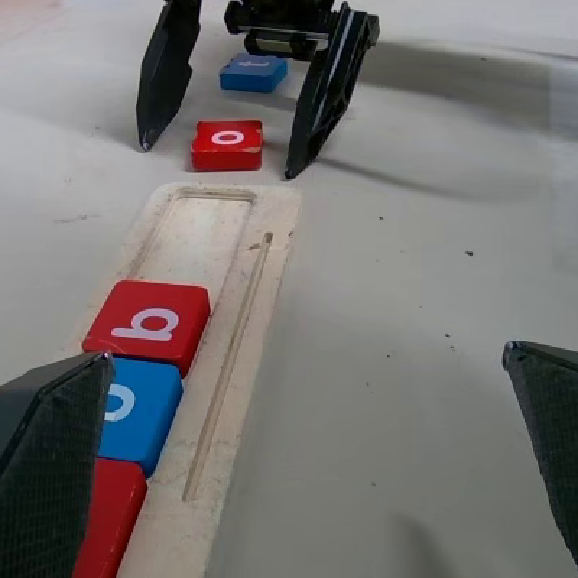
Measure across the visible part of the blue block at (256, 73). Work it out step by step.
True size ≈ 3.6 cm
Edges: (220, 71), (285, 76)
Size in the image = √((285 − 220)² + (76 − 71)²) = 65 px
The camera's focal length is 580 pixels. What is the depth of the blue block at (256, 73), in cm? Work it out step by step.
Depth = focal length × true size / size in the image = 580 × 3.6 / 65 = 32.1 cm
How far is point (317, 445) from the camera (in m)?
0.146
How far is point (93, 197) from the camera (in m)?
0.242
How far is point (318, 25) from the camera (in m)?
0.257
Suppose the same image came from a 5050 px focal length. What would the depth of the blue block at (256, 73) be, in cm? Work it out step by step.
Depth = focal length × true size / size in the image = 5050 × 3.6 / 65 = 279.7 cm
